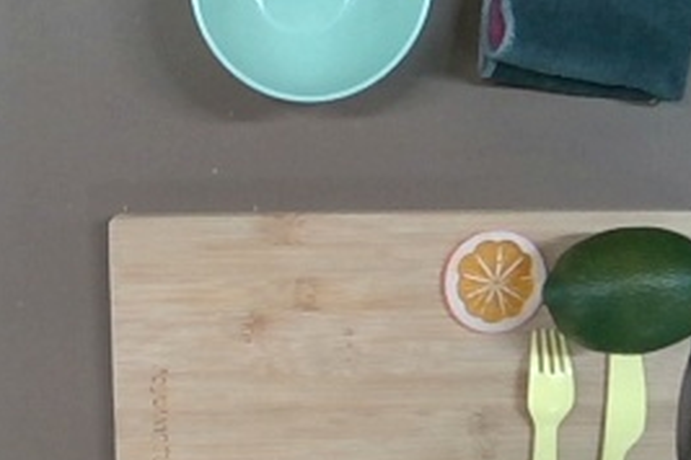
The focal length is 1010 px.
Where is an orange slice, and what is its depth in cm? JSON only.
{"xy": [493, 272], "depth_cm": 55.3}
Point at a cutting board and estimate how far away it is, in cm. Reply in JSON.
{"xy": [327, 440], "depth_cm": 57.8}
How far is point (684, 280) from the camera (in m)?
0.49
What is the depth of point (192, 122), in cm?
55.8
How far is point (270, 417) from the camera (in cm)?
57.6
